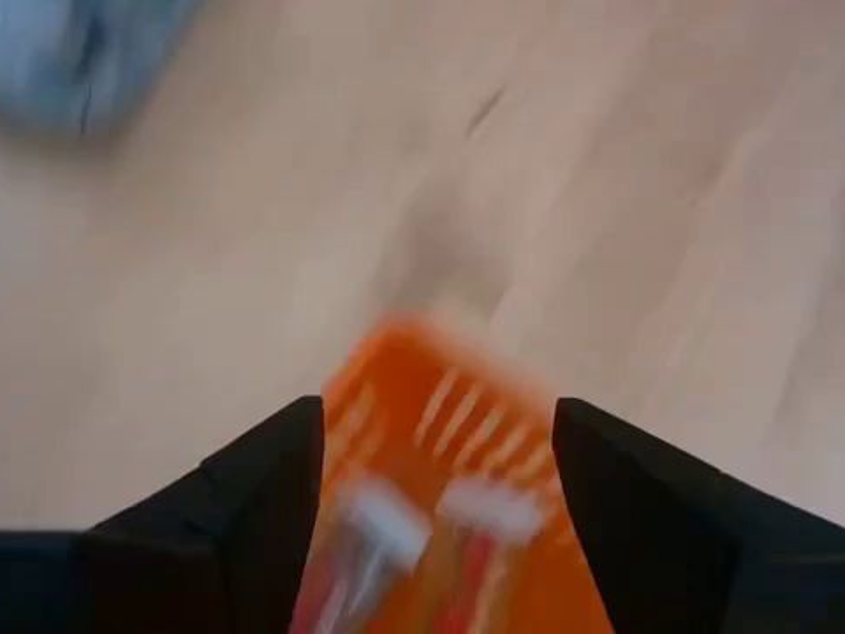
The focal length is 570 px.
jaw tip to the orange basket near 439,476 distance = 3.2 in.
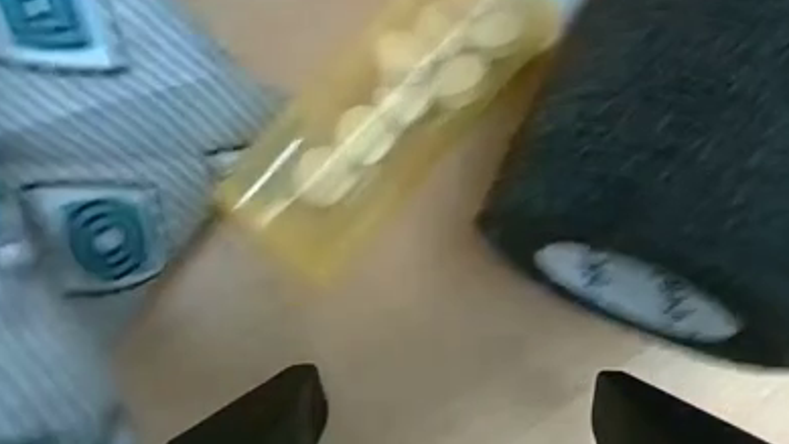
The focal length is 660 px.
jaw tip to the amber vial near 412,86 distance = 2.0 in.
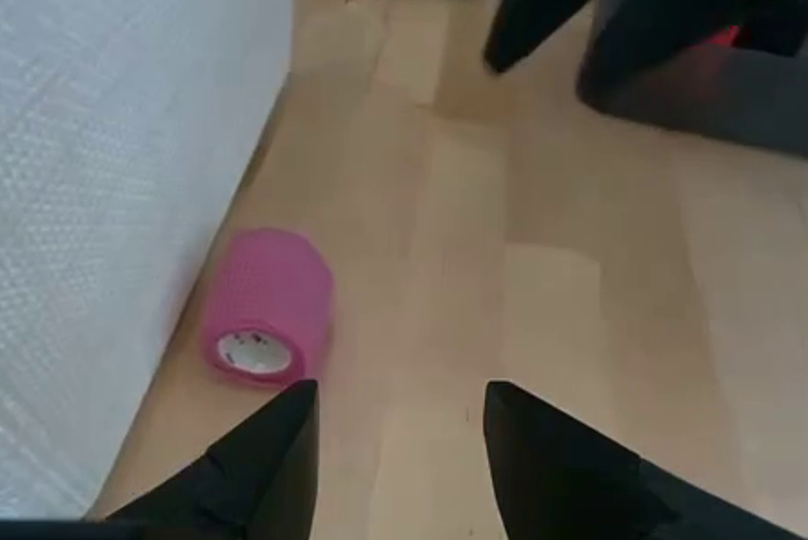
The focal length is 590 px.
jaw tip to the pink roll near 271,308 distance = 5.4 in.
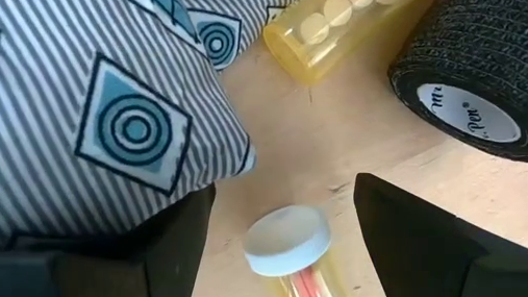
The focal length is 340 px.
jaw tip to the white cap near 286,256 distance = 0.9 in.
